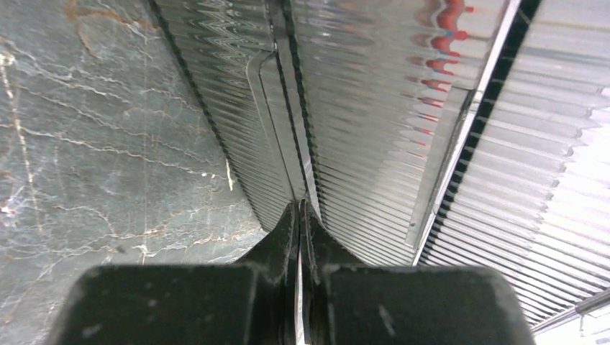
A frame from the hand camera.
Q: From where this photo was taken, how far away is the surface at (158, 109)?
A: 4.9 in.
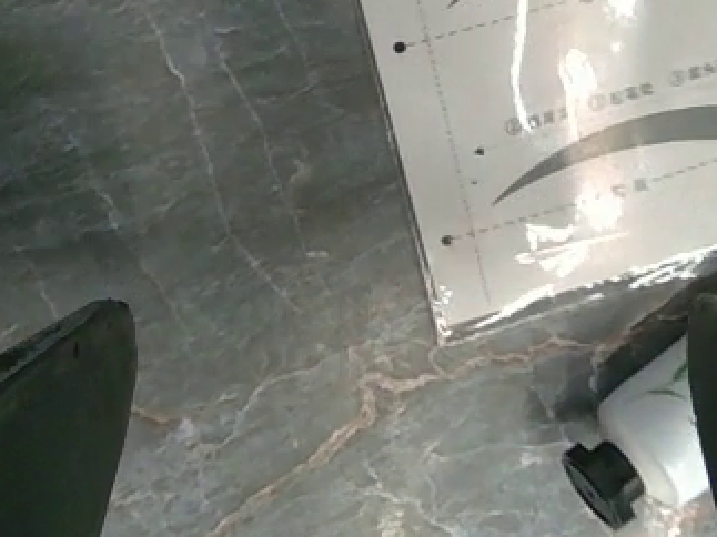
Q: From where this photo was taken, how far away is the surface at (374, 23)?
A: 6.1 in.
